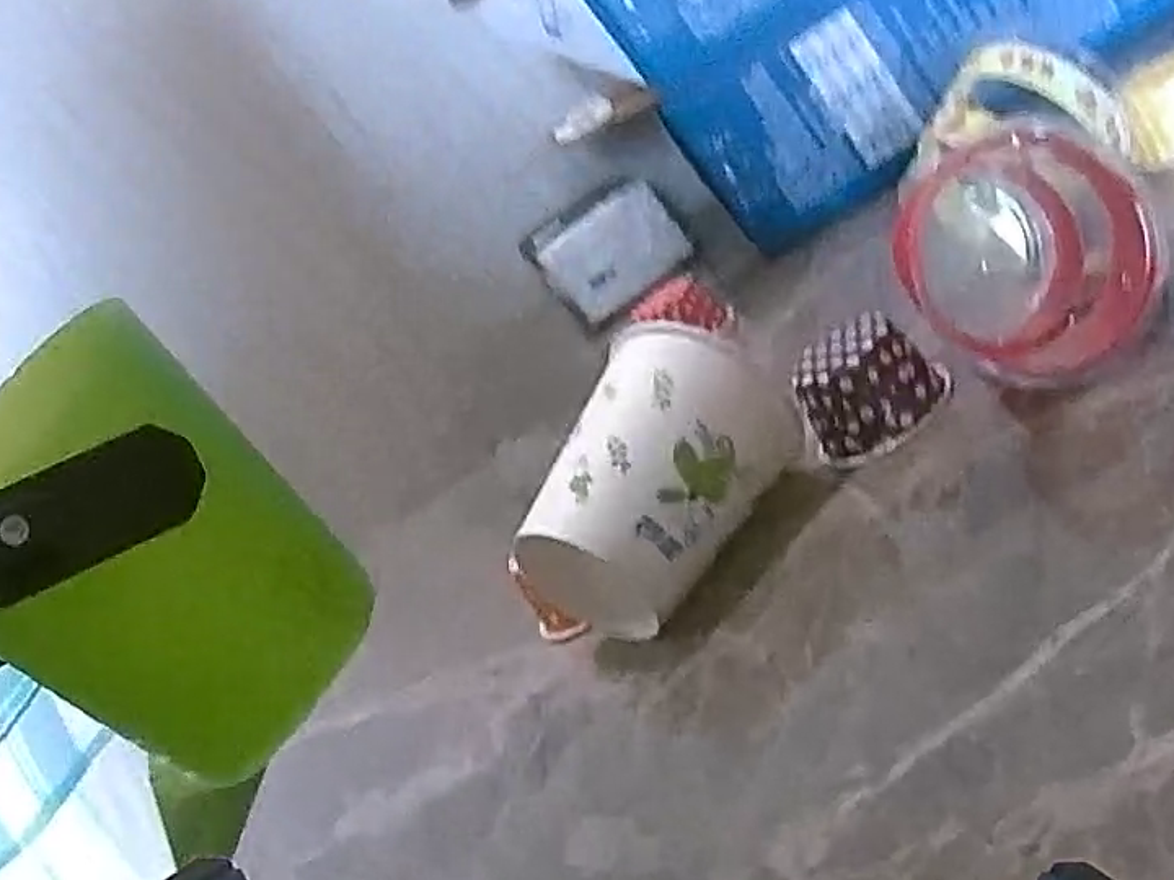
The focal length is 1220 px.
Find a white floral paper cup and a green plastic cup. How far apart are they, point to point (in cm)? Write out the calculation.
White floral paper cup: at (688, 429), depth ≈ 36.6 cm
Green plastic cup: at (209, 634), depth ≈ 22.3 cm
Difference in the image plane ≈ 11.2 cm
Depth difference = 36.6 - 22.3 = 14.3 cm
Total distance = sqrt(difference in the image plane^2 + depth difference^2) = sqrt(11.2^2 + 14.3^2) = 18.2 cm
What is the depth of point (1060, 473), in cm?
30.5
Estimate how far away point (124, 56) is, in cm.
82.6
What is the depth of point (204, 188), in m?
0.878
